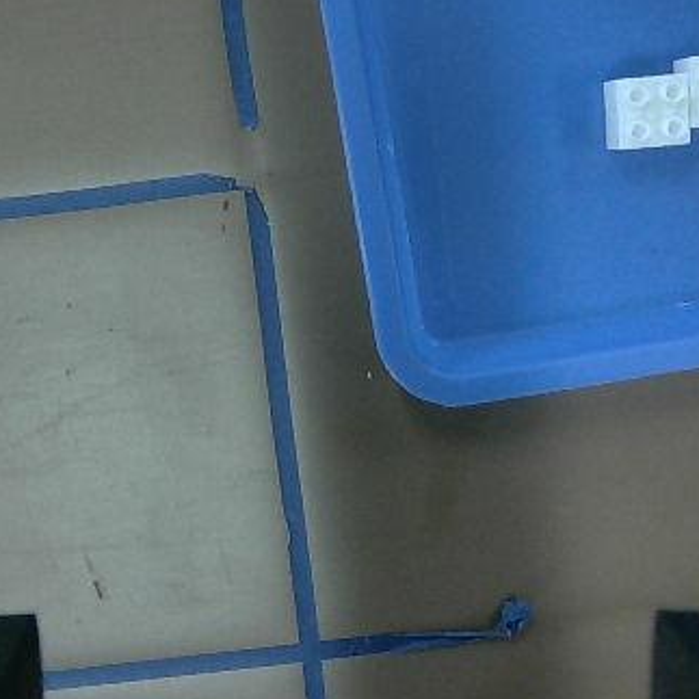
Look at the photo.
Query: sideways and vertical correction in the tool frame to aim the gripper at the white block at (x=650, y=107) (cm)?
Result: You'd move 15.7 cm to the right and 9.7 cm up.
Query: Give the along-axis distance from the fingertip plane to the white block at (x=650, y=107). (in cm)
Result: The white block at (x=650, y=107) is 30.2 cm ahead.
